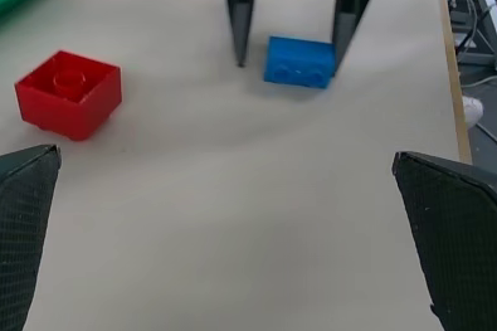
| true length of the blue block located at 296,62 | 1.2 inches |
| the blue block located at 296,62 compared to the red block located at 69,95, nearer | the red block |
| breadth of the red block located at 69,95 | 1.5 inches |
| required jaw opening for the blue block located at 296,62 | 0.8 inches |
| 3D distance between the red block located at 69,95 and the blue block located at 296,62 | 4.1 inches |
